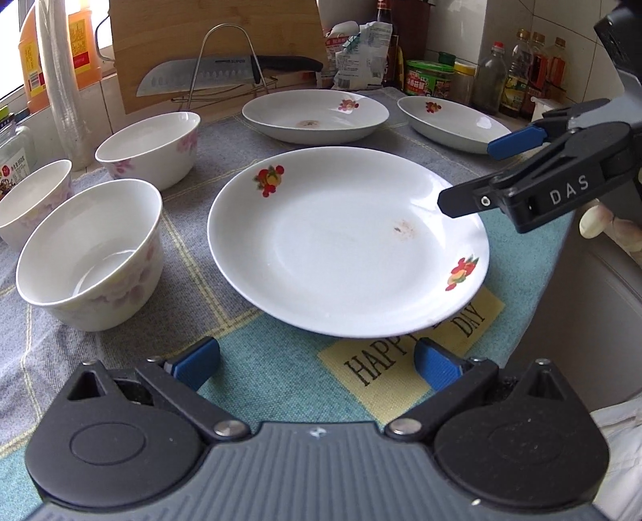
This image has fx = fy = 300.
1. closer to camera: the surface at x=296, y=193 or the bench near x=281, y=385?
The bench near x=281, y=385
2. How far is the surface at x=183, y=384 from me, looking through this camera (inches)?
3.1 in
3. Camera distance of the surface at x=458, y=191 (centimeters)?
15.3 cm
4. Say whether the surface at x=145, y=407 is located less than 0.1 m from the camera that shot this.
Yes
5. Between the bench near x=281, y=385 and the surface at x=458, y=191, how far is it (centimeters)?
14.2 cm
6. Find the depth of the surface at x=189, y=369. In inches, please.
4.1 in
